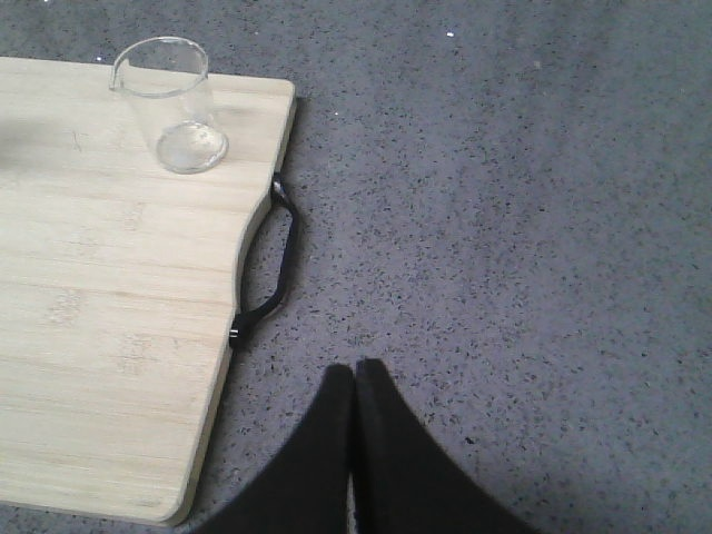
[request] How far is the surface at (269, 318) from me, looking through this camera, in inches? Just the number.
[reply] 11.5
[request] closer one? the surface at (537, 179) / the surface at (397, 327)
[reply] surface at (397, 327)
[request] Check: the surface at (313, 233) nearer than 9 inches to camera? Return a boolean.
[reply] False
